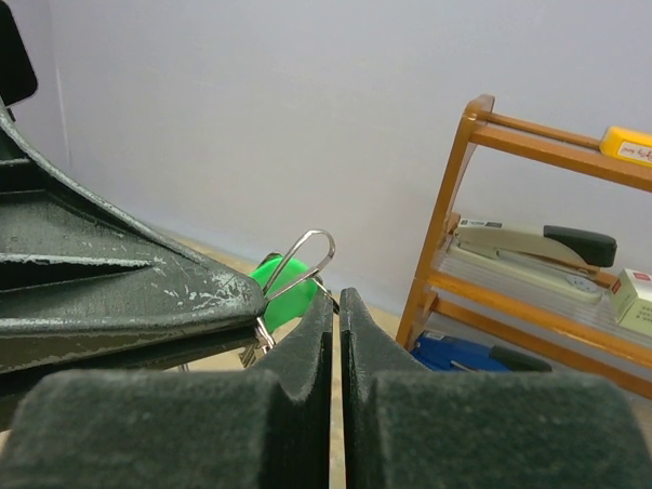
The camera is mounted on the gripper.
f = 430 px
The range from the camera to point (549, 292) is 0.400m.
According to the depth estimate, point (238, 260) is 0.668m from the camera.
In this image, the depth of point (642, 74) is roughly 0.414m.
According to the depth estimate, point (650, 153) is 0.297m from the camera.
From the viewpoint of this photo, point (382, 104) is 0.526m away.
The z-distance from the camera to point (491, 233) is 0.416m.
